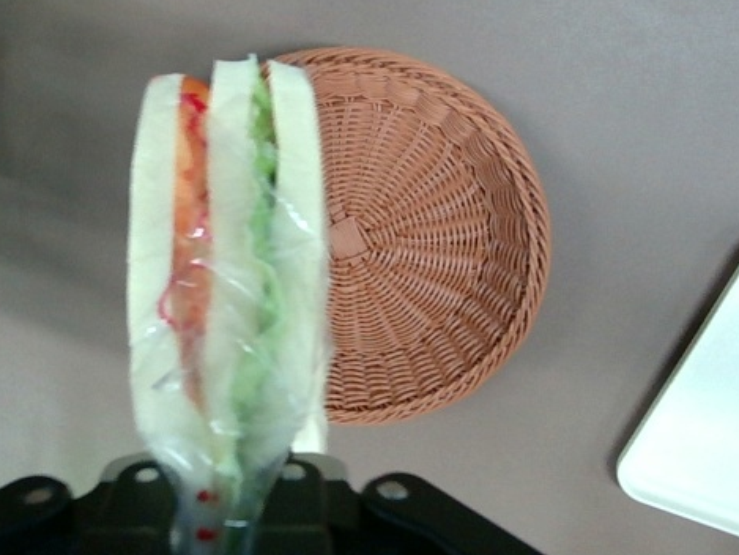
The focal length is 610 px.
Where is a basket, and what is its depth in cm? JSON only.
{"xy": [435, 235], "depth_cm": 46.9}
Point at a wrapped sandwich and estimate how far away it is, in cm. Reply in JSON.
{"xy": [224, 276], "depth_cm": 12.5}
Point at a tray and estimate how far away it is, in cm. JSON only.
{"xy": [722, 410], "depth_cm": 49.1}
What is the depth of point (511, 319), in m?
0.446
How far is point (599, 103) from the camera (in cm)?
43.2
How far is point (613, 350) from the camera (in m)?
0.493
